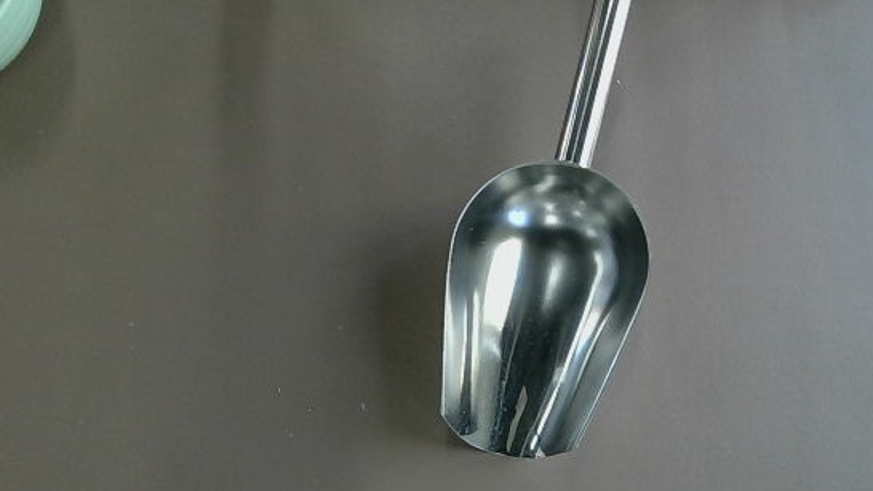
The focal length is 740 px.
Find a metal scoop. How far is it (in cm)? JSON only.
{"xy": [549, 256], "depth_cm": 37.1}
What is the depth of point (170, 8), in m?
0.40
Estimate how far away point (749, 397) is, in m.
0.39
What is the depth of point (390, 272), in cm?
38.9
